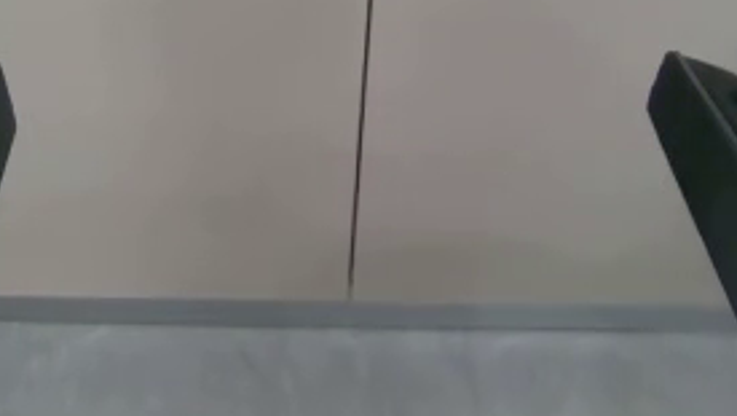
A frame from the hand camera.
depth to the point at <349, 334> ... 0.935 m.
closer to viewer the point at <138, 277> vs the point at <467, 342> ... The point at <138, 277>.
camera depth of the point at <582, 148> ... 0.696 m.
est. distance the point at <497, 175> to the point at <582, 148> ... 0.068 m.
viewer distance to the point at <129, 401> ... 0.878 m.
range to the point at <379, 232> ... 0.759 m.
